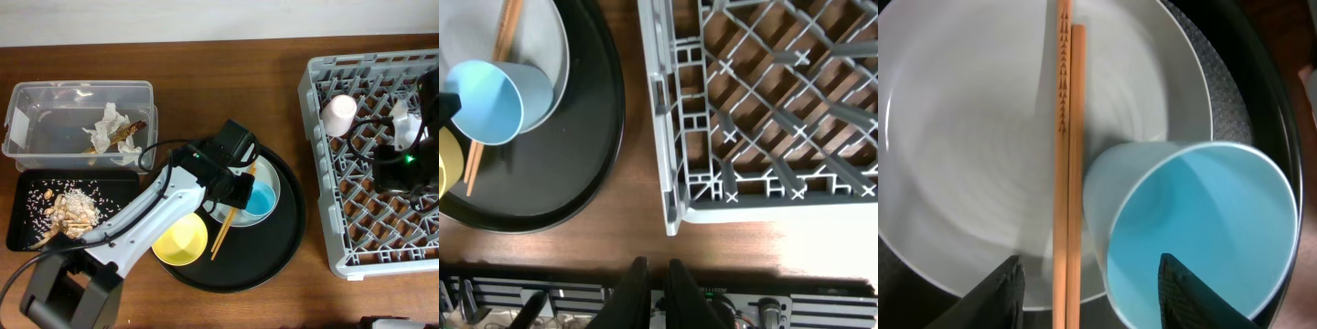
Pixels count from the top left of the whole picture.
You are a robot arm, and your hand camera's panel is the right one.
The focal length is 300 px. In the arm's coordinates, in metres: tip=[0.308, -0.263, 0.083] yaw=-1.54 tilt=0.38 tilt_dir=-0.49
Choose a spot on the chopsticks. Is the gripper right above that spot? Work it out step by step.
Chopsticks: at (1067, 137)
Where the gripper would land: (1067, 211)
Gap right in the picture ~ 0.000 m
Gap up in the picture ~ 0.040 m
Picture right, in the arm's axes = (cos(yaw), sin(yaw)) = (cos(-1.54), sin(-1.54)) = (0.031, -1.000)
Picture up, in the arm's axes = (-sin(yaw), cos(yaw)) = (1.000, 0.031)
Move = gap right * picture right + gap up * picture up = 0.000 * (0.031, -1.000) + 0.040 * (1.000, 0.031) = (0.040, 0.001) m
New position = tip + move = (0.308, -0.263) + (0.040, 0.001) = (0.348, -0.262) m
Length of the move = sqrt(0.040**2 + 0.001**2) = 0.040 m
Lined up (within 0.02 m)? 0.040 >= 0.02, so no
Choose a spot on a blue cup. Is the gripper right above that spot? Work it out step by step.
Blue cup: at (1202, 229)
Where the gripper would land: (1067, 211)
Gap right in the picture ~ 0.065 m
Gap up in the picture ~ -0.005 m
Picture right, in the arm's axes = (cos(yaw), sin(yaw)) = (cos(-1.54), sin(-1.54)) = (0.031, -1.000)
Picture up, in the arm's axes = (-sin(yaw), cos(yaw)) = (1.000, 0.031)
Move = gap right * picture right + gap up * picture up = 0.065 * (0.031, -1.000) + (-0.005) * (1.000, 0.031) = (-0.003, -0.065) m
New position = tip + move = (0.308, -0.263) + (-0.003, -0.065) = (0.305, -0.328) m
Length of the move = sqrt((-0.003)**2 + (-0.065)**2) = 0.065 m
Lined up (within 0.02 m)? 0.065 >= 0.02, so no
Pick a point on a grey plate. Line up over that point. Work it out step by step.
Grey plate: at (957, 155)
Where the gripper would land: (1067, 211)
Gap right in the picture ~ -0.058 m
Gap up in the picture ~ 0.029 m
Picture right, in the arm's axes = (cos(yaw), sin(yaw)) = (cos(-1.54), sin(-1.54)) = (0.031, -1.000)
Picture up, in the arm's axes = (-sin(yaw), cos(yaw)) = (1.000, 0.031)
Move = gap right * picture right + gap up * picture up = -0.058 * (0.031, -1.000) + 0.029 * (1.000, 0.031) = (0.027, 0.059) m
New position = tip + move = (0.308, -0.263) + (0.027, 0.059) = (0.335, -0.204) m
Length of the move = sqrt(0.027**2 + 0.059**2) = 0.065 m
Lined up to begin with (within 0.02 m)? 0.065 >= 0.02, so no
